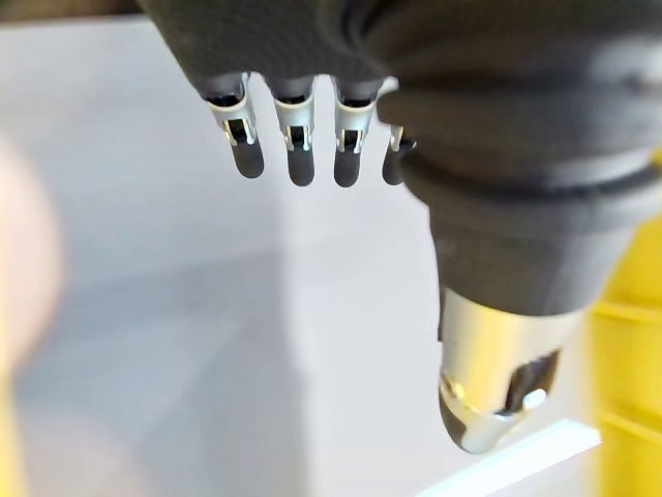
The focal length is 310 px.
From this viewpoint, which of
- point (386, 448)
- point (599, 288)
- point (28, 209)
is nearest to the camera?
point (599, 288)

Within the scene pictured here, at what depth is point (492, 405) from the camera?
6.3cm

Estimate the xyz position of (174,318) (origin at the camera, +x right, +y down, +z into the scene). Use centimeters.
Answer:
(-21.8, 8.0, 41.3)

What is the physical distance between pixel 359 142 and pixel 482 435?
135 millimetres

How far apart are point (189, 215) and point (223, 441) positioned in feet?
1.01

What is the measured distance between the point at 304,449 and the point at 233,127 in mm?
464

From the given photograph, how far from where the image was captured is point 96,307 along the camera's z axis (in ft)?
1.26

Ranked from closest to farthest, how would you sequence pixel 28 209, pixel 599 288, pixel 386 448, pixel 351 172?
pixel 599 288
pixel 351 172
pixel 28 209
pixel 386 448

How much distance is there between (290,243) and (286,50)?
40.7cm

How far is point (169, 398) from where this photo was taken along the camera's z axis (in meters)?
0.40

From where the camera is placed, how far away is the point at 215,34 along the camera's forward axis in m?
0.07

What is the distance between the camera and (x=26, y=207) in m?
0.36

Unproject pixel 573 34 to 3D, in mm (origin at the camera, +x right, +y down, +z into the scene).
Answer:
(32, -31, 43)

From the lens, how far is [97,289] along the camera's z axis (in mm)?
386

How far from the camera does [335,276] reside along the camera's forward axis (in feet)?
1.62

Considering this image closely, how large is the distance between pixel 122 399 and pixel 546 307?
0.48 metres

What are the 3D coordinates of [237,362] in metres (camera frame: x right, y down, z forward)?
(-0.142, 0.145, 0.433)

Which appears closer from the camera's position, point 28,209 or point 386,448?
point 28,209

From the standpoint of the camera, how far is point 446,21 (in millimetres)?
46

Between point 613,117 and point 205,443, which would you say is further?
point 205,443

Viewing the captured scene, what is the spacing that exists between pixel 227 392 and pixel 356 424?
206 millimetres

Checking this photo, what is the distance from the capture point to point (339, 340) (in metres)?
0.49

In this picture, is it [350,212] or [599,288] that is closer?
[599,288]
